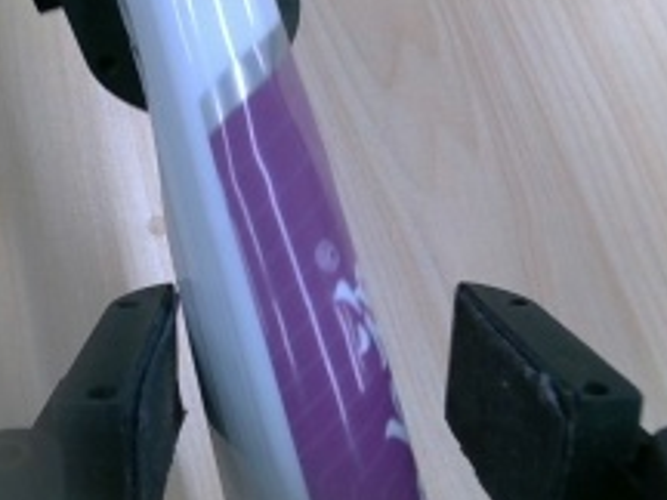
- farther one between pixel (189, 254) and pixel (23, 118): pixel (23, 118)
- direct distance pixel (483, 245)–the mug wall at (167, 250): not visible
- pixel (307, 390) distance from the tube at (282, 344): 7 millimeters
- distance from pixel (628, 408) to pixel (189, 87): 66 millimeters
